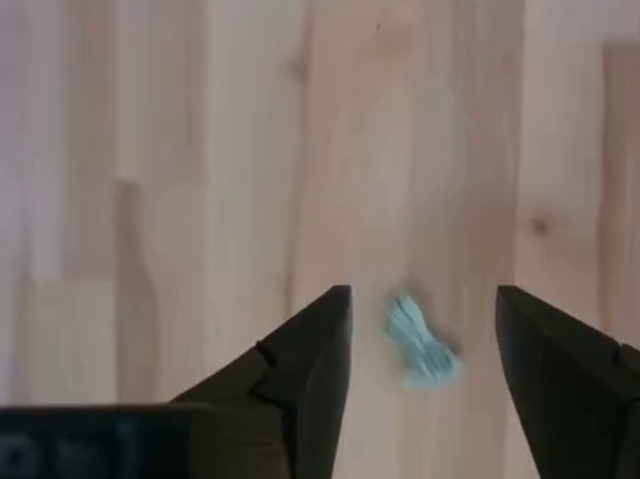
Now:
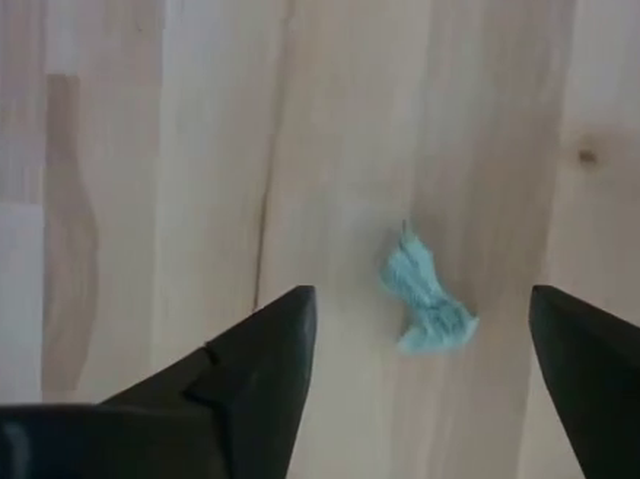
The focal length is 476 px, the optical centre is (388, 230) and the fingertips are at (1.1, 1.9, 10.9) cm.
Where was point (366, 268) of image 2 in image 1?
[372, 322]
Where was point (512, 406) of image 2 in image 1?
[493, 430]
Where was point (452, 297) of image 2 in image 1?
[440, 342]
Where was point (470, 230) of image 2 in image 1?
[451, 289]
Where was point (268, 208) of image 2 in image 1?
[293, 280]
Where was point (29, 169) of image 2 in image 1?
[103, 255]
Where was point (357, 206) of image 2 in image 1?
[362, 274]
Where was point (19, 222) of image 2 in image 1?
[95, 295]
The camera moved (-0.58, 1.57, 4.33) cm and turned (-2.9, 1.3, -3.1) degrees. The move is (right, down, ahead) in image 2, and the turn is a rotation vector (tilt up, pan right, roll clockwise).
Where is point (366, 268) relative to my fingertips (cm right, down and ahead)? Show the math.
Match in image 1: (372, 322)
Lens distortion: small
Without the rotation = (372, 322) rotated by (2.9, -1.3, 3.1) degrees = (357, 296)
Parallax in y = 296 - 268 = 28 px
Pixels from centre = 296 - 230 = 66 px
Depth = (focal length × move down - pixels from centre × move ahead) / parallax = (476 × 1.57 - 66 × 4.33) / 28 = (747.32 - 285.78) / 28 = 461.54 / 28 = 16.5 cm
Right of the camera = (x - centre x) × depth / focal length = (366 - 388) × 16.5 / 476 = -0.8 cm
Down from the camera = (y - centre y) × depth / focal length = (268 - 230) × 16.5 / 476 = 1.3 cm
Offset = (right, down, depth) - fingertips = (-0.8, 1.3, 16.5) - (1.1, 1.9, 10.9) = (-1.9, -0.6, 5.6) cm
Would the fingertips close on that exact spot? no
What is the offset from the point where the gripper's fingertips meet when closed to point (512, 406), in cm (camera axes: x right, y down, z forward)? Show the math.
Match in image 1: (493, 430)
Lens distortion: small
Without the rotation = (493, 430) rotated by (2.9, -1.3, 3.1) degrees = (470, 406)
Parallax in x = 470 - 512 = -42 px
Pixels from centre = 470 - 388 = 82 px
Depth = (focal length × move right - pixels from centre × move ahead) / parallax = (476 × (-0.58) - 82 × 4.33) / (-42) = (-276.08 - 355.06) / (-42) = -631.14 / (-42) = 15.0 cm
Right of the camera = (x - centre x) × depth / focal length = (512 - 388) × 15.0 / 476 = 3.9 cm
Down from the camera = (y - centre y) × depth / focal length = (406 - 230) × 15.0 / 476 = 5.5 cm
Offset = (right, down, depth) - fingertips = (3.9, 5.5, 15.0) - (1.1, 1.9, 10.9) = (2.8, 3.6, 4.1) cm
Would the fingertips close on that exact spot? no
